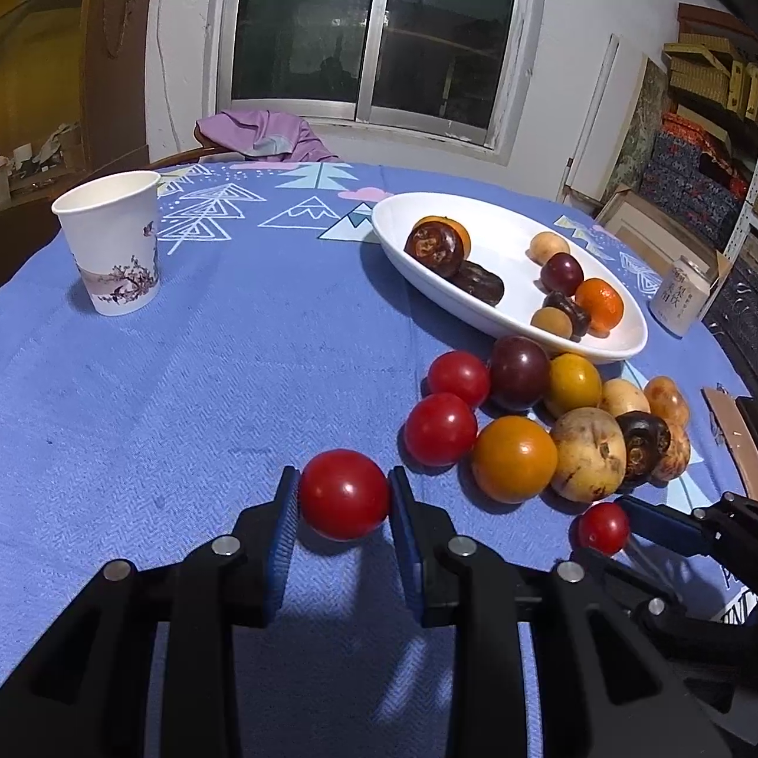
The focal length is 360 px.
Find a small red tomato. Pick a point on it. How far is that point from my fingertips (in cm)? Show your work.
Where the fingertips would meet: at (341, 483), depth ≈ 13.1 cm
Small red tomato: at (460, 374), depth ≈ 16.6 cm
Ahead = object depth - fingertip depth = 16.6 - 13.1 = 3.5 cm
Right of the fingertips ≈ 5.7 cm
Down from the fingertips ≈ -4.2 cm
Straight-line distance = sqrt(ahead^2 + right^2 + down^2) = sqrt(3.5^2 + 5.7^2 + (-4.2)^2) = 7.9 cm
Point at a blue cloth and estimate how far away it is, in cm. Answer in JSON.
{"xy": [74, 437], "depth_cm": 14.0}
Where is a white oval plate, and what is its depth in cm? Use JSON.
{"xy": [500, 232], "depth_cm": 34.0}
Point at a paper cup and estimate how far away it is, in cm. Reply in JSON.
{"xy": [110, 216], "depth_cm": 15.5}
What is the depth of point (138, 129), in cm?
88.2
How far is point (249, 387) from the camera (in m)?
0.178
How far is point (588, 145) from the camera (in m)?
0.976
